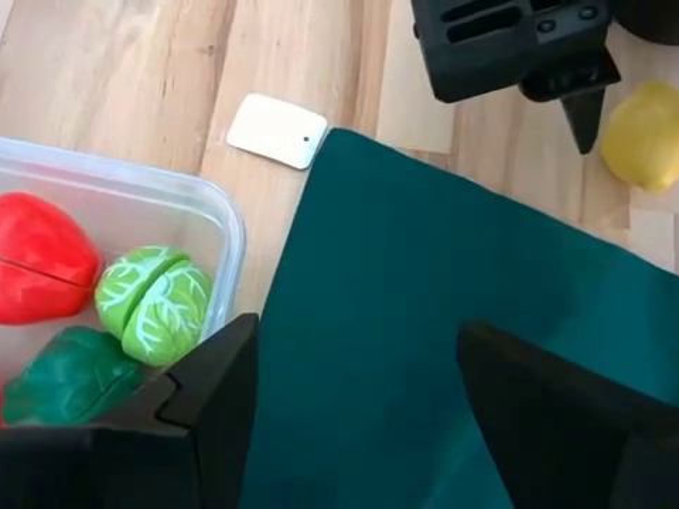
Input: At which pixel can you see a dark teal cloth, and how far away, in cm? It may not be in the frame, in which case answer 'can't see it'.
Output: (x=471, y=283), 23.5 cm
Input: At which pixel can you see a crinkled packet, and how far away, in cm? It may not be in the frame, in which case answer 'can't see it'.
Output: can't see it
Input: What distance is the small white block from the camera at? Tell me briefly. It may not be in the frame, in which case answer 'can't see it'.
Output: That's 25.8 cm.
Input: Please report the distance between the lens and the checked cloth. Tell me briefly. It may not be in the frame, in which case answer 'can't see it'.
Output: can't see it
